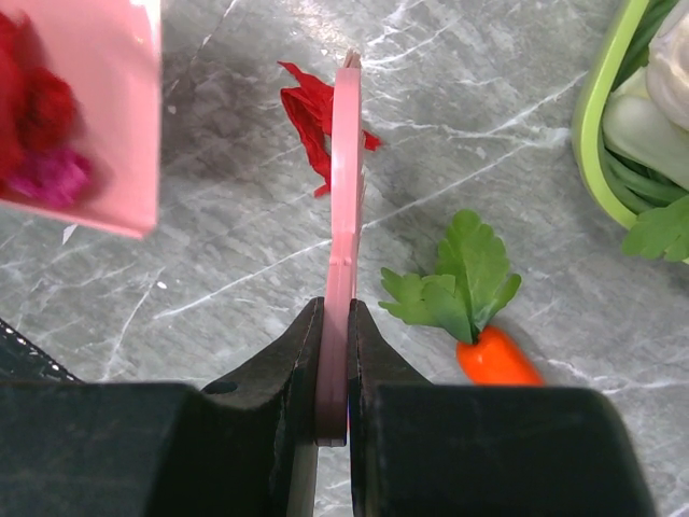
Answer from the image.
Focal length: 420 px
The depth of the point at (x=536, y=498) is 2.7 centimeters.
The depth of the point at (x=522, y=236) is 32.0 centimeters.
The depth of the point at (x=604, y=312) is 33.1 centimeters.
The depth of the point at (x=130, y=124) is 22.0 centimeters.
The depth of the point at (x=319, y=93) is 29.4 centimeters.
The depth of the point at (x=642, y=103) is 22.6 centimeters.
